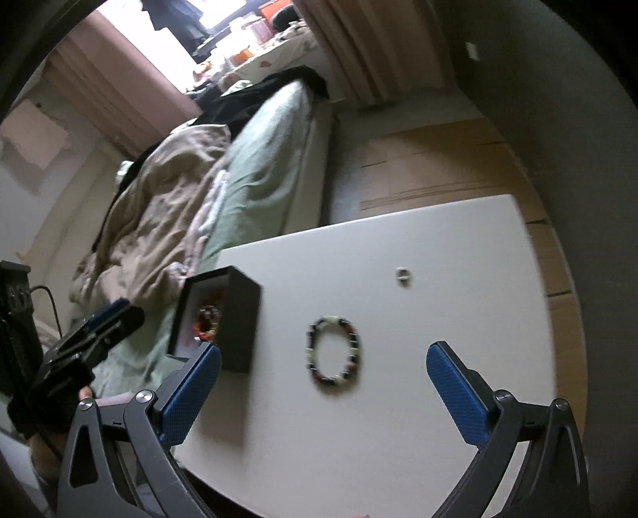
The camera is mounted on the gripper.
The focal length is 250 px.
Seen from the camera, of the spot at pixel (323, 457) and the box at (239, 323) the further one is the box at (239, 323).
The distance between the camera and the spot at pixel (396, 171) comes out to 93 cm.
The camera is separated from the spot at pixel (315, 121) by 95 cm.
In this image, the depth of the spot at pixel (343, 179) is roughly 105 cm.
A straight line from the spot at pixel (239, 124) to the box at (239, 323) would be 84 cm long.
